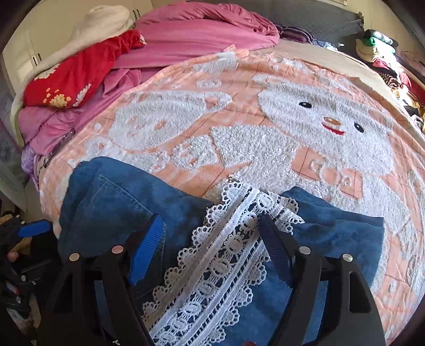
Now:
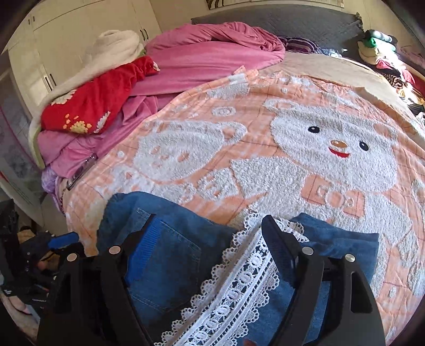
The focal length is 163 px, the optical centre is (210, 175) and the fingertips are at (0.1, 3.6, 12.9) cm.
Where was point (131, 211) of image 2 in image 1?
[92, 179]
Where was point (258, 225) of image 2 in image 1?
[240, 198]
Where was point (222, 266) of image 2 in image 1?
[191, 251]
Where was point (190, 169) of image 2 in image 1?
[165, 137]
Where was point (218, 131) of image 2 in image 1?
[200, 99]
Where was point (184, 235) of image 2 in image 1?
[147, 206]
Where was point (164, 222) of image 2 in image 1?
[126, 191]
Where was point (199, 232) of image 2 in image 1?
[167, 205]
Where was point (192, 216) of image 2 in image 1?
[160, 185]
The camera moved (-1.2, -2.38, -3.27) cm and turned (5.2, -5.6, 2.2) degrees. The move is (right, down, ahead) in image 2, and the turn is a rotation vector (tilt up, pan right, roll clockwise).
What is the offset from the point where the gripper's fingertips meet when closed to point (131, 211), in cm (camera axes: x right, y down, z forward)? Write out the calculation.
Same point in image 1: (92, 179)
Lens distortion: too large to triangulate
Estimated depth ≈ 18.6 cm
Right of the camera ≈ -10.1 cm
Down from the camera ≈ 4.6 cm
Offset = (right, down, depth) − fingertips = (-10.1, 4.6, 18.6) − (0.1, 3.6, 12.9) = (-10.2, 1.0, 5.7) cm
Would closing now pinch that exact spot? no
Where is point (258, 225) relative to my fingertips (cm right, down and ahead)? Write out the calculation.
Same point in image 1: (240, 198)
Lens distortion: too large to triangulate
Estimated depth ≈ 13.9 cm
Right of the camera ≈ 4.3 cm
Down from the camera ≈ 4.5 cm
Offset = (right, down, depth) − fingertips = (4.3, 4.5, 13.9) − (0.1, 3.6, 12.9) = (4.2, 0.9, 1.0) cm
Would closing now pinch that exact spot? maybe
